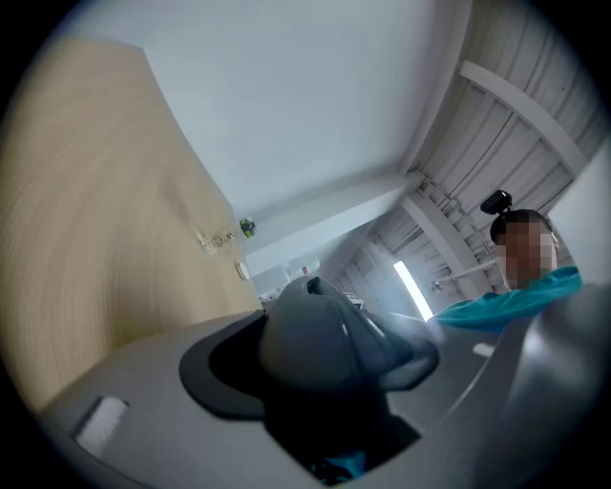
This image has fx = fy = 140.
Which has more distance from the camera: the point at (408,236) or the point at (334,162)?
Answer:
The point at (408,236)
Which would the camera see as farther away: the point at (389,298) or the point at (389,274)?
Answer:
The point at (389,298)
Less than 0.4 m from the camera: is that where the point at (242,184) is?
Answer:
No
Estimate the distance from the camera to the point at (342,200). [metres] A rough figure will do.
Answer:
1.3 m
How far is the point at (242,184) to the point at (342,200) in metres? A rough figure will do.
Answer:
0.9 m
